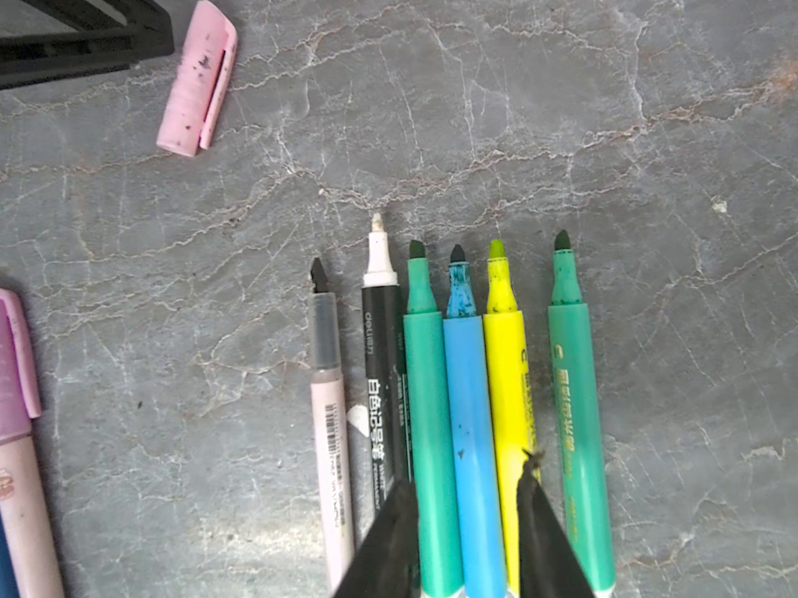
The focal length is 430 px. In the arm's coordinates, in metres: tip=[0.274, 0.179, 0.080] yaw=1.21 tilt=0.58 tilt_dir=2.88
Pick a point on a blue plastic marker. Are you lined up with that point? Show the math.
Blue plastic marker: at (468, 423)
Spot straight below the gripper: (467, 435)
Gap right in the image ≈ 0.000 m
Gap up in the image ≈ 0.004 m
Image right, in the arm's axes = (cos(yaw), sin(yaw)) = (cos(1.21), sin(1.21)) = (0.353, 0.936)
Image up, in the arm's axes = (-sin(yaw), cos(yaw)) = (-0.936, 0.353)
Move = gap right * image right + gap up * image up = 0.000 * (0.353, 0.936) + 0.004 * (-0.936, 0.353) = (-0.004, 0.001) m
New position = tip + move = (0.274, 0.179) + (-0.004, 0.001) = (0.270, 0.180) m
Length of the move = sqrt((-0.004)^2 + 0.001^2) = 0.004 m
Lined up (within 0.02 m)? 0.004 < 0.02, so yes
